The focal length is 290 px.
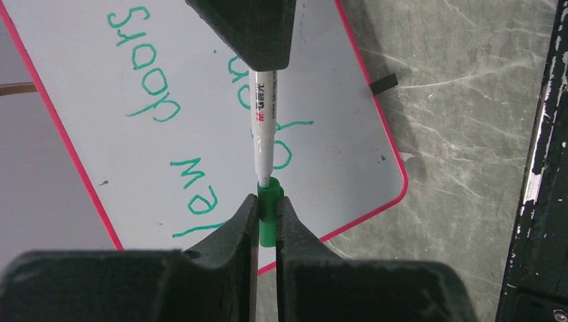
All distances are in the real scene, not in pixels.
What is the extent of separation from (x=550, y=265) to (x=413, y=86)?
230 mm

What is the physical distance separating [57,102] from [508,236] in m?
0.465

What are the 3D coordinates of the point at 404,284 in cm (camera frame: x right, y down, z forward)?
(1.3, 1.4, 3.2)

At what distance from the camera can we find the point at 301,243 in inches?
3.23

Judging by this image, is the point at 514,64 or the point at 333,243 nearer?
the point at 514,64

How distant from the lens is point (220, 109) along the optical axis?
0.282 meters

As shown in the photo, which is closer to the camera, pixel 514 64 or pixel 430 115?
pixel 514 64

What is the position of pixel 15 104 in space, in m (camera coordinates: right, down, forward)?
(-0.473, -0.102, 0.505)

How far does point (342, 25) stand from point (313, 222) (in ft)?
0.695

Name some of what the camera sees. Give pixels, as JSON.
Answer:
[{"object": "small green plastic cap", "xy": [269, 229]}]

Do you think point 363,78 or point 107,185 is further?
point 363,78

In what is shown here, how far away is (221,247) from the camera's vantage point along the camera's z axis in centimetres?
7.8

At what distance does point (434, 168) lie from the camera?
33.1 centimetres

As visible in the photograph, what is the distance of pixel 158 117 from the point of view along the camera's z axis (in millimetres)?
270

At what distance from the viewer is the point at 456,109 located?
0.299 m

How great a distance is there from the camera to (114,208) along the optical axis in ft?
0.863

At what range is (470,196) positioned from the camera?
0.317m

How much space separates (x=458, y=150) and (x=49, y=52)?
1.338 ft
